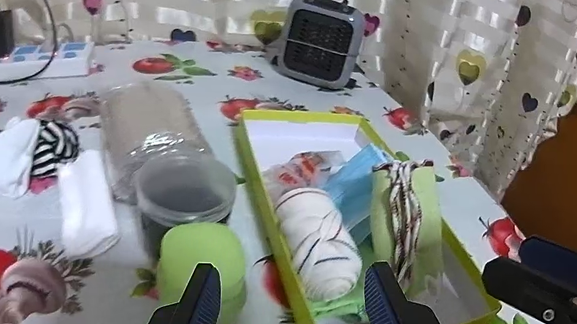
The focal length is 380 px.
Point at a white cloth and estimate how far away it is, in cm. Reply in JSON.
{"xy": [91, 229], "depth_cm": 24.7}
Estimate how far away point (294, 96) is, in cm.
53.7
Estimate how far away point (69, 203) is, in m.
0.262
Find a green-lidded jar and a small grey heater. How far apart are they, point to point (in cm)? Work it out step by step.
Green-lidded jar: at (186, 246), depth: about 20.5 cm
Small grey heater: at (316, 47), depth: about 54.4 cm
Gap in the image plane: about 25.1 cm
Depth gap = 54.4 - 20.5 = 33.9 cm
Distance = sqrt(gap in the image plane^2 + depth gap^2) = sqrt(25.1^2 + 33.9^2) = 42.2 cm
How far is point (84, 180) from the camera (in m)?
0.279
